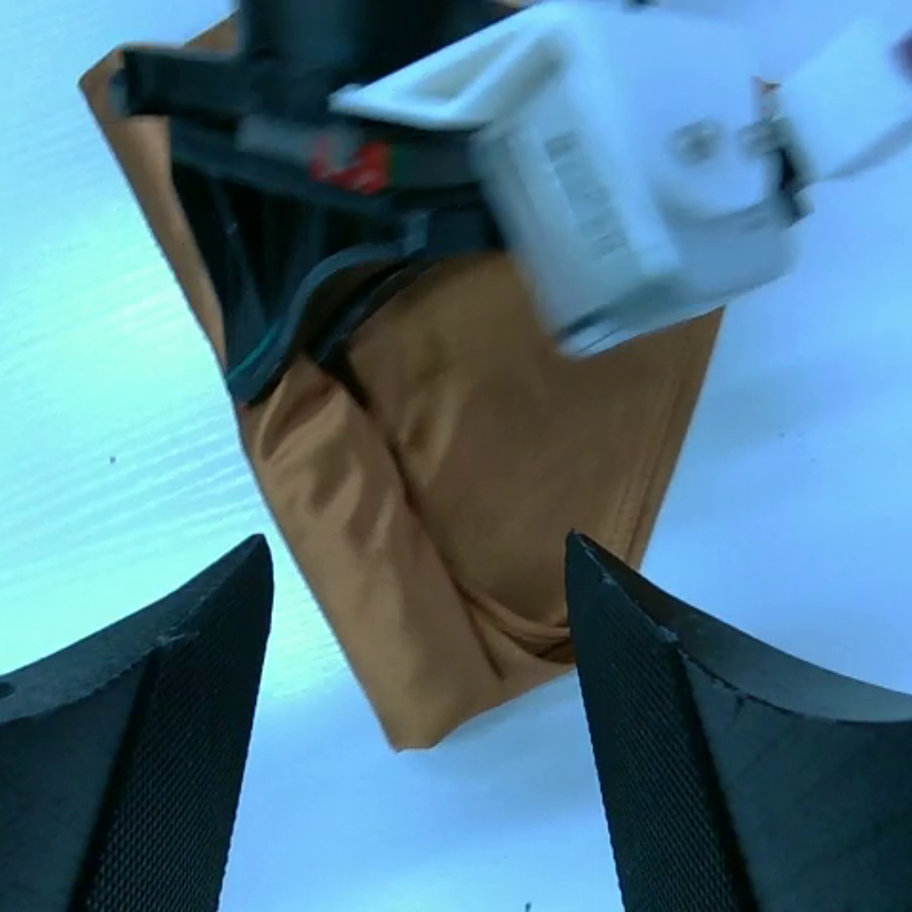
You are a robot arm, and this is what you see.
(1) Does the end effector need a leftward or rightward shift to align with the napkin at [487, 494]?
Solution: right
